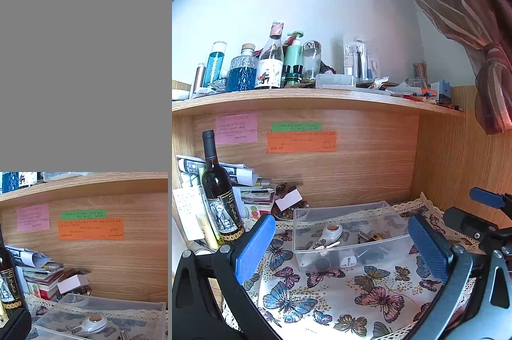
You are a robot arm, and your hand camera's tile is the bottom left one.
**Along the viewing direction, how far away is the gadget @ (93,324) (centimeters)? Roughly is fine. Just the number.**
38

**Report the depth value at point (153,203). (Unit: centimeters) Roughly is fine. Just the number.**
42

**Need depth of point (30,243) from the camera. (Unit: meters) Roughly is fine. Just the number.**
0.60

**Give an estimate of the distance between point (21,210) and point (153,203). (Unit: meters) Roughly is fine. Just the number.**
0.44

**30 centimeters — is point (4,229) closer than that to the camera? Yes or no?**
No

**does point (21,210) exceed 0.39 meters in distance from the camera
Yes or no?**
Yes

